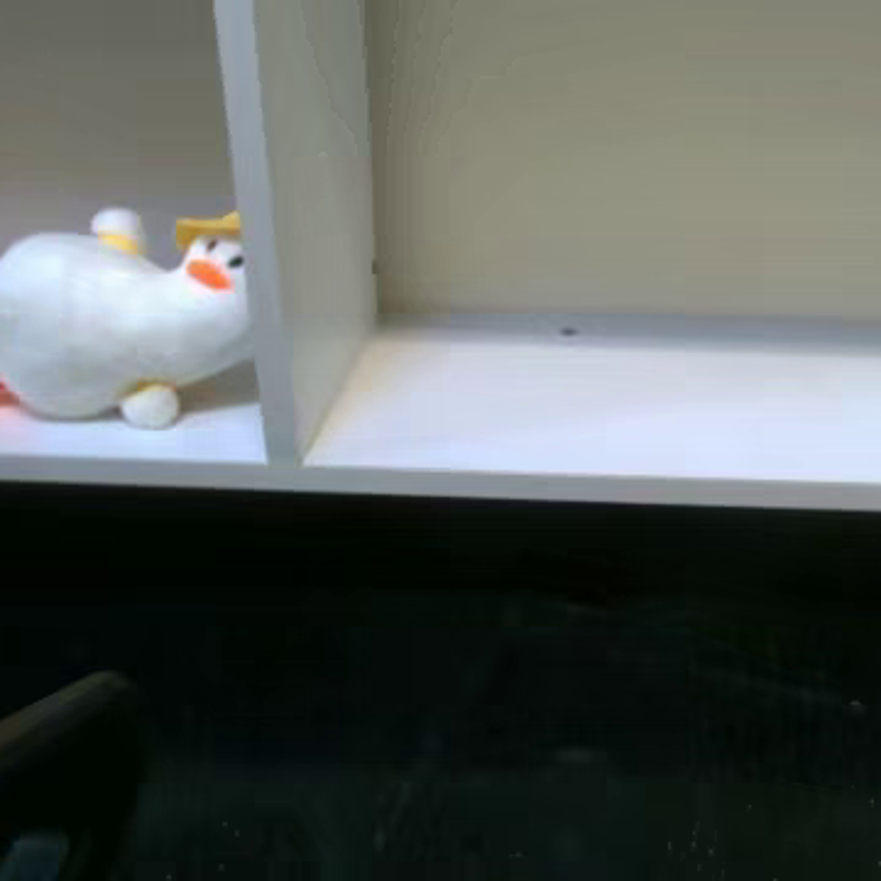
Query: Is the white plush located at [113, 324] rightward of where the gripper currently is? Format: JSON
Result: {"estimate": false}
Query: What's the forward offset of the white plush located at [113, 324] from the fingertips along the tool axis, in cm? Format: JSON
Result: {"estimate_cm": 22.8}
